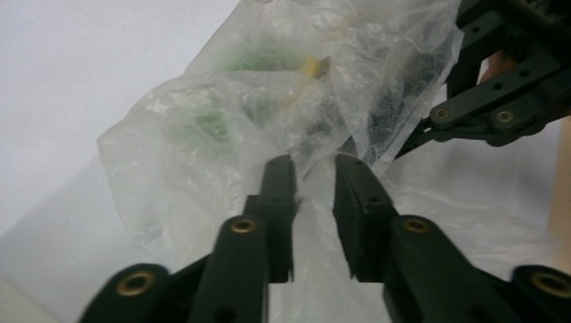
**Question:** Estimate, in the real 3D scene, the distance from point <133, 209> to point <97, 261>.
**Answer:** Roughly 3.6 centimeters

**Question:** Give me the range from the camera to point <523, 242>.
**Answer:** Roughly 21.4 centimeters

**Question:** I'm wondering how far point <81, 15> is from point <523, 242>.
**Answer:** Roughly 41.7 centimeters

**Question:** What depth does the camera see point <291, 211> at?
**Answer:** Roughly 7.6 centimeters

